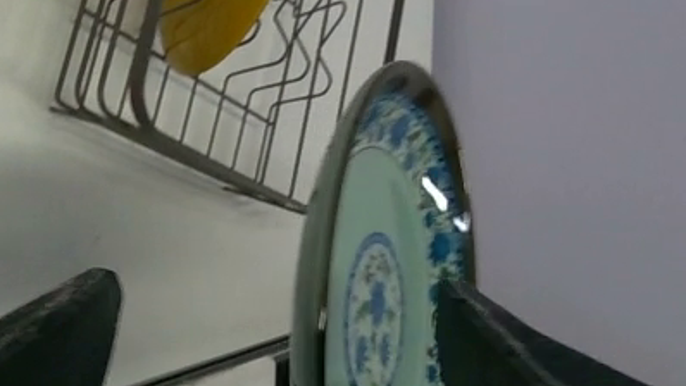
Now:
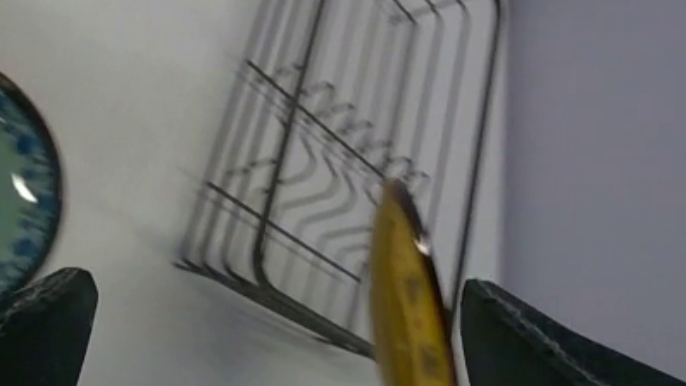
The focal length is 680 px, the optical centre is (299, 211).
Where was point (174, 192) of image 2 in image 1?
[41, 21]
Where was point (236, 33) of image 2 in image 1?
out of view
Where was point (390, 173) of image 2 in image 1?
[304, 1]
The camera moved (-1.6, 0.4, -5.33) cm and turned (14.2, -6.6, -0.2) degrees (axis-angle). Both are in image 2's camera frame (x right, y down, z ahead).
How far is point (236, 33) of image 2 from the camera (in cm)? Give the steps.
Same point in image 1: out of view, so can't triangulate
Depth by eye: about 55.0 cm
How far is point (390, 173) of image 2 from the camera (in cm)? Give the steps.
Same point in image 1: (304, 1)
Lens distortion: small
Without the rotation = (304, 1) rotated by (-14.2, 6.6, 0.2) degrees = (382, 175)
Shift in x = 382 - 390 = -8 px, too small to triangulate
Depth by eye: about 71.4 cm
